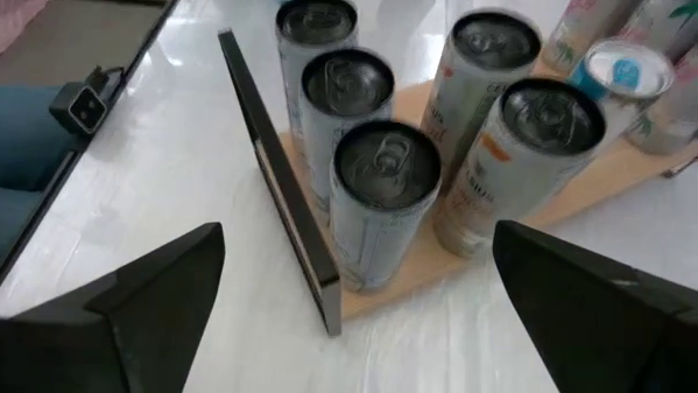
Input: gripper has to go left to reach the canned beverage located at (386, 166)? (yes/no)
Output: No
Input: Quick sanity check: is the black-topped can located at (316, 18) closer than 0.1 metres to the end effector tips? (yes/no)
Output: No
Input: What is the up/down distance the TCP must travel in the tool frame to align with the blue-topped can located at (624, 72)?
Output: Shift 0.038 metres up to line up.
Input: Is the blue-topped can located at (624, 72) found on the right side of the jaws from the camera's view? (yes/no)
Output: Yes
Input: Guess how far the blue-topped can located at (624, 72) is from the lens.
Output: 0.245 metres, roughly.
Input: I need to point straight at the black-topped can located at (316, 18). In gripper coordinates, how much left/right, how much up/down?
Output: It's 0.016 metres left and 0.071 metres up in the gripper's frame.
